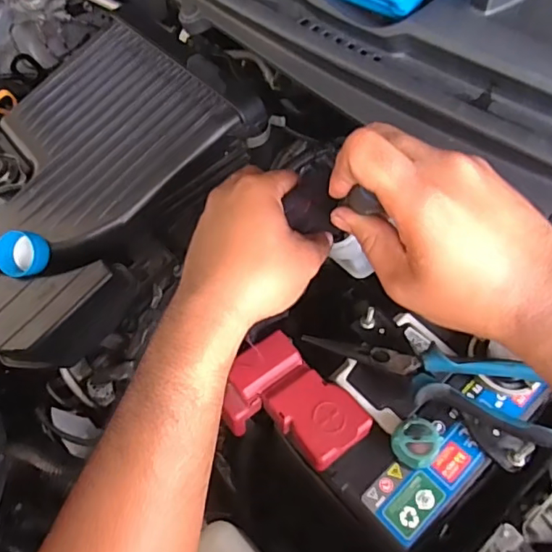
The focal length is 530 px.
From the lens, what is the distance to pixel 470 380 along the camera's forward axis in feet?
1.365

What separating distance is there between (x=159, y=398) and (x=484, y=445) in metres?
0.243

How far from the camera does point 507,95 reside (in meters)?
0.334

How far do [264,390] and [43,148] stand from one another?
33.9cm

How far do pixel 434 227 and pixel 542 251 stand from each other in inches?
2.06

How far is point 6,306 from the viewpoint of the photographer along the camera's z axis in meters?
0.452

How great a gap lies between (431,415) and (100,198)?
33.9 cm

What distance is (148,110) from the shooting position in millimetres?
502

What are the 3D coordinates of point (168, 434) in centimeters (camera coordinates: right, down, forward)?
(-5.6, 8.2, 27.6)

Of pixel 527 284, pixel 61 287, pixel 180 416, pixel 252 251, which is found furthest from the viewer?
pixel 61 287

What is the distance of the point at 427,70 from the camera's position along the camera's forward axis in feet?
1.162

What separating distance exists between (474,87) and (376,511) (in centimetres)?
28.8

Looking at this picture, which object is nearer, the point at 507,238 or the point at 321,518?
the point at 507,238

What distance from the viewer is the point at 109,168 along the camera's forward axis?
491 millimetres

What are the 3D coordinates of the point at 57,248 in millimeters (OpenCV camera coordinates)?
(-201, -25, 472)

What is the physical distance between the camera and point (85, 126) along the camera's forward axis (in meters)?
0.518

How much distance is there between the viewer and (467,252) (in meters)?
0.247

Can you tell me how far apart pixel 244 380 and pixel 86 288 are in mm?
163

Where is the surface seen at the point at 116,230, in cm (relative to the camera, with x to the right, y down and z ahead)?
(-14.5, -4.2, 47.1)

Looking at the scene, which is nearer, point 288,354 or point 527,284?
point 527,284

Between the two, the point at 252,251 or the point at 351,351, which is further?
the point at 351,351

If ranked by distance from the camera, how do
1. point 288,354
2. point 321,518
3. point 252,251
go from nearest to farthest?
point 252,251
point 288,354
point 321,518

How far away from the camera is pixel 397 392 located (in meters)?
0.413
